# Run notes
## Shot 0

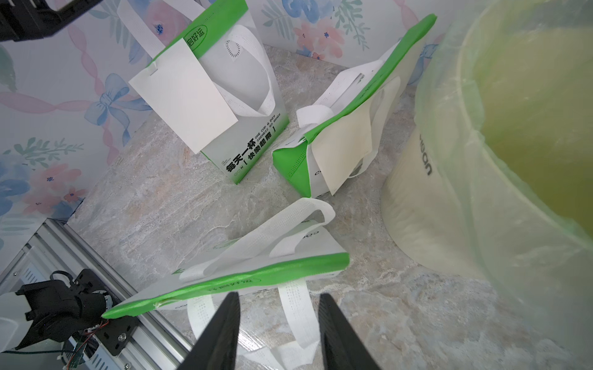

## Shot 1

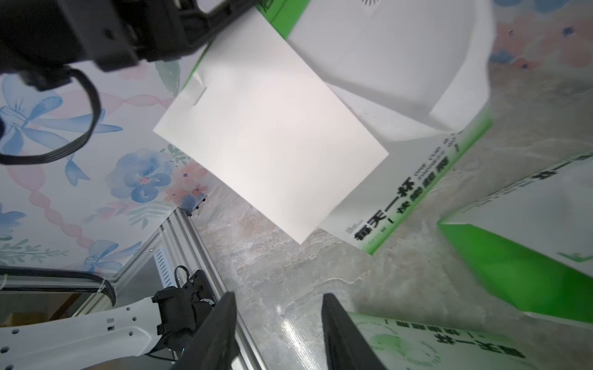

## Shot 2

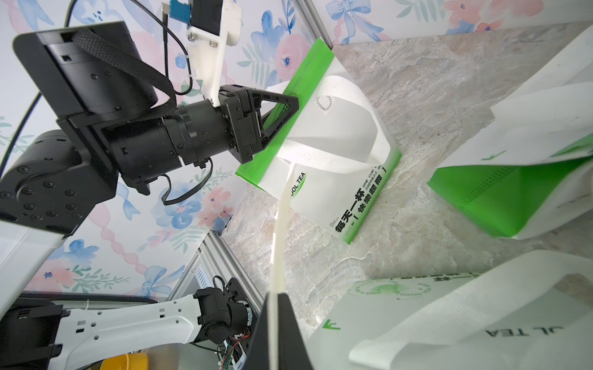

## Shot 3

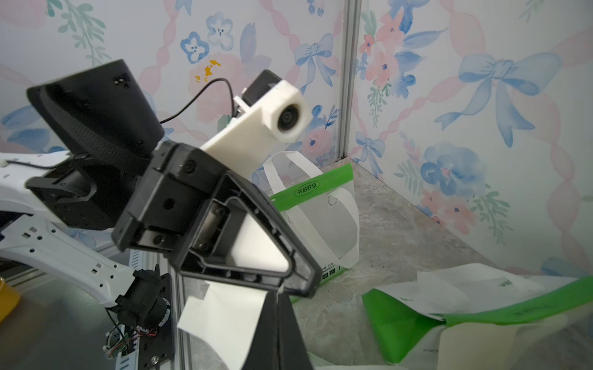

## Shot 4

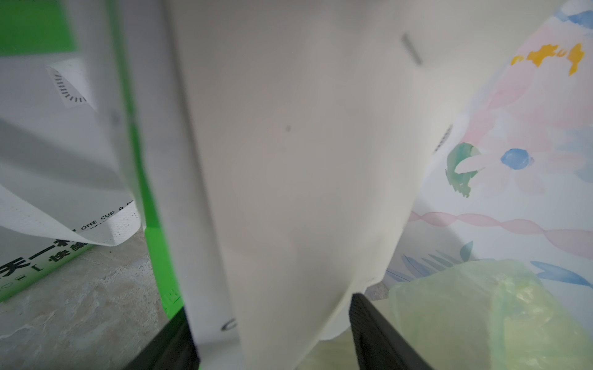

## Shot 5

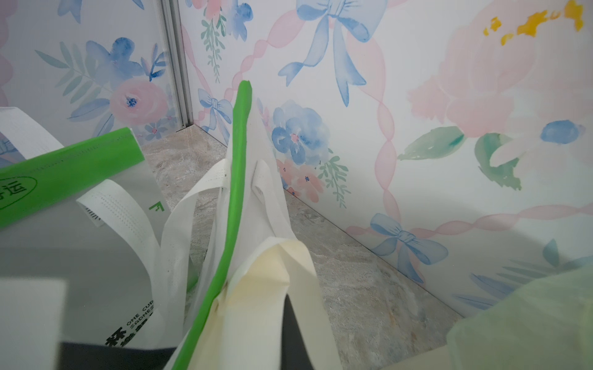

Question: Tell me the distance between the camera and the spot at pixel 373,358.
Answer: 350 mm

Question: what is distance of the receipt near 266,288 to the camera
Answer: 86 mm

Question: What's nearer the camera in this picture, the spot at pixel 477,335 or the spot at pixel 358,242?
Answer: the spot at pixel 477,335

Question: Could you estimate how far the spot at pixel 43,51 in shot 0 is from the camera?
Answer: 434 mm

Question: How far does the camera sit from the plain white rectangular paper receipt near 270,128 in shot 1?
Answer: 143 mm

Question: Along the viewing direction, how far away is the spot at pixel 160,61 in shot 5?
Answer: 541 mm

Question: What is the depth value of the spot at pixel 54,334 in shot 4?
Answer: 239 mm

